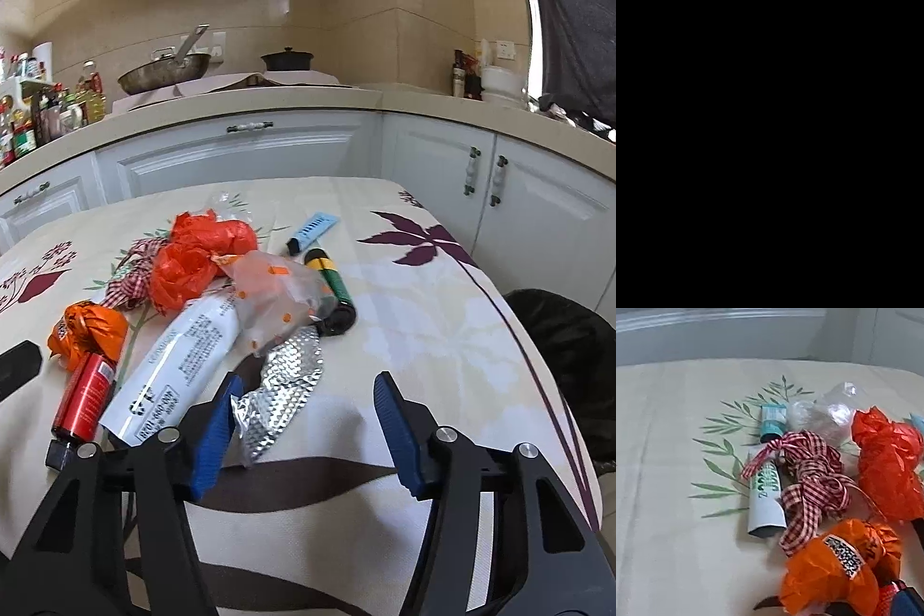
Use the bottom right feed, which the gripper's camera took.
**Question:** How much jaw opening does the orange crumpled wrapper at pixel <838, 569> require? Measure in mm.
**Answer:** Around 34 mm.

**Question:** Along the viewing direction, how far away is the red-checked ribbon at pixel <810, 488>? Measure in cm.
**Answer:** Around 19.9 cm.

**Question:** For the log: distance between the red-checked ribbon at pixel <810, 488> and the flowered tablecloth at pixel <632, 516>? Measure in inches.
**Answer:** Around 4.2 in.

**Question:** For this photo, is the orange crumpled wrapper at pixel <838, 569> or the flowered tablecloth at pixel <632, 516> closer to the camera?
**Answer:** The orange crumpled wrapper.

